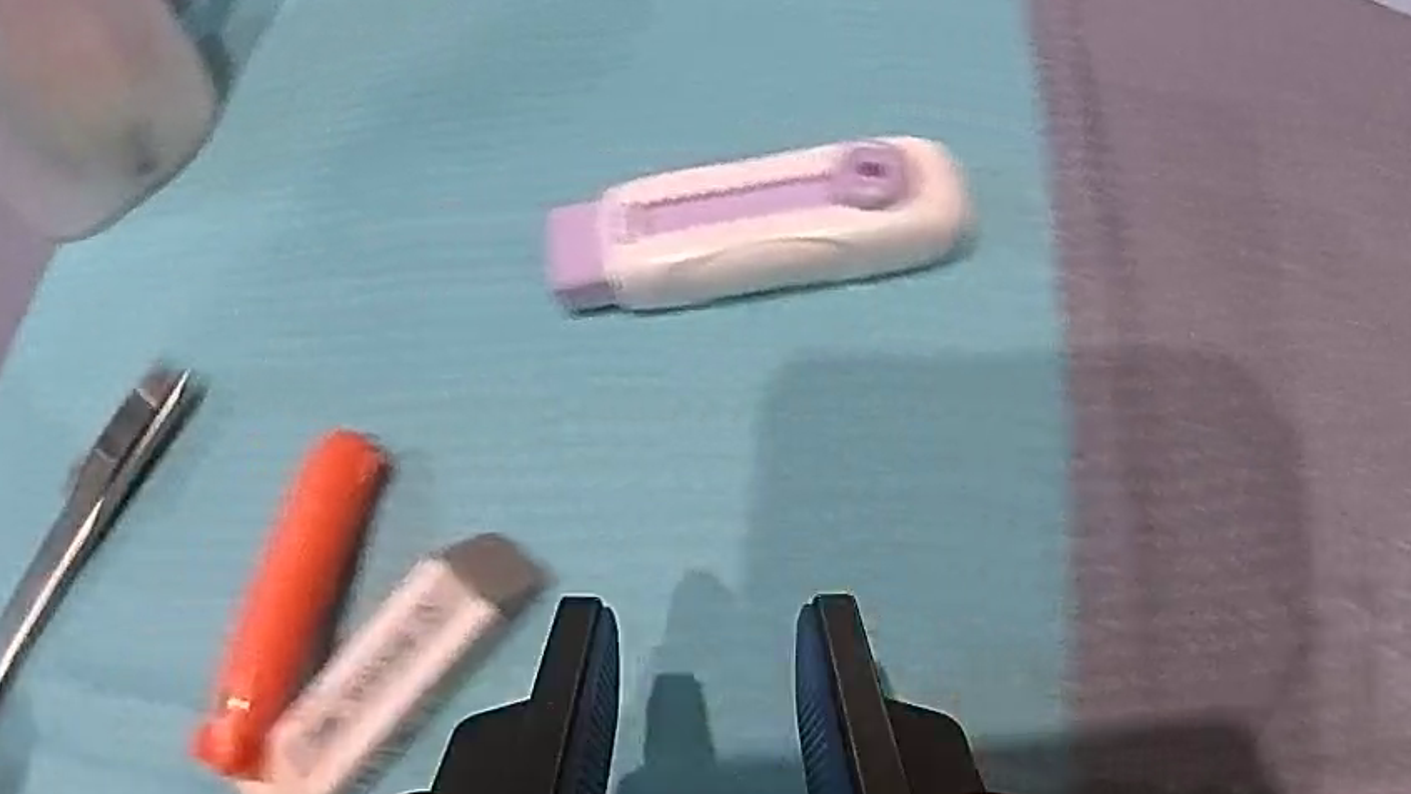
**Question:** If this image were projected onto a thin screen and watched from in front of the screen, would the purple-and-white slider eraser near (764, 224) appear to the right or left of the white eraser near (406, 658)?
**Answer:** right

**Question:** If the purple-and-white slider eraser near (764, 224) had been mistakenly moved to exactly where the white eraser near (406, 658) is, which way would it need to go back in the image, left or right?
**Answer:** right

